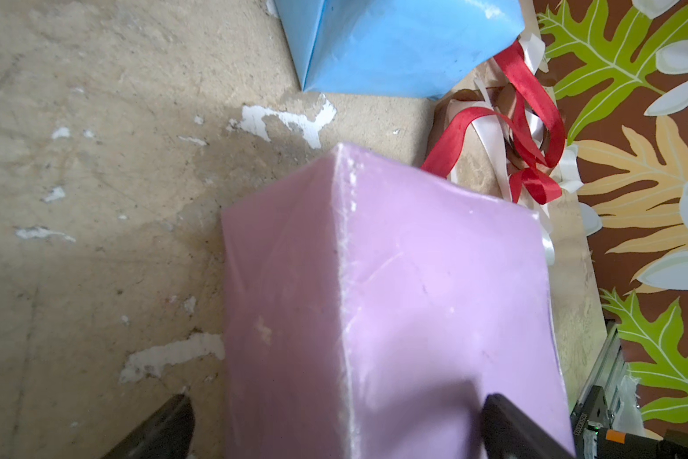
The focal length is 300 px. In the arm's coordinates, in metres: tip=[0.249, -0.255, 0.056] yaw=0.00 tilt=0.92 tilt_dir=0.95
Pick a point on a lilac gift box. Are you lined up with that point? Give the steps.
Lilac gift box: at (388, 313)
Going straight down, the gripper lands at: (341, 412)
Gap right in the picture ~ -0.009 m (measured in the arm's xy plane; from this camera angle, the point appears right of the landing spot)
Gap up in the picture ~ 0.028 m
Picture right, in the arm's axes = (cos(yaw), sin(yaw)) = (cos(0.00), sin(0.00)) = (1.000, 0.000)
Picture up, in the arm's axes = (-sin(yaw), cos(yaw)) = (0.000, 1.000)
Move = gap right * picture right + gap up * picture up = -0.009 * (1.000, 0.000) + 0.028 * (0.000, 1.000) = (-0.009, 0.028) m
Target = tip + move = (0.249, -0.255) + (-0.009, 0.028) = (0.240, -0.227) m
Length of the move = sqrt((-0.009)**2 + 0.028**2) = 0.029 m
Lined up (within 0.02 m)? 0.029 >= 0.02, so no
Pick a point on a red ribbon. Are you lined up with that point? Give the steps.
Red ribbon: at (514, 62)
Going straight down, the gripper lands at: (341, 412)
Gap right in the picture ~ 0.206 m
Gap up in the picture ~ 0.245 m
Picture right, in the arm's axes = (cos(yaw), sin(yaw)) = (cos(0.00), sin(0.00)) = (1.000, 0.000)
Picture up, in the arm's axes = (-sin(yaw), cos(yaw)) = (0.000, 1.000)
Move = gap right * picture right + gap up * picture up = 0.206 * (1.000, 0.000) + 0.245 * (0.000, 1.000) = (0.206, 0.245) m
Target = tip + move = (0.249, -0.255) + (0.206, 0.245) = (0.455, -0.010) m
Length of the move = sqrt(0.206**2 + 0.245**2) = 0.320 m
Lined up (within 0.02 m)? 0.320 >= 0.02, so no
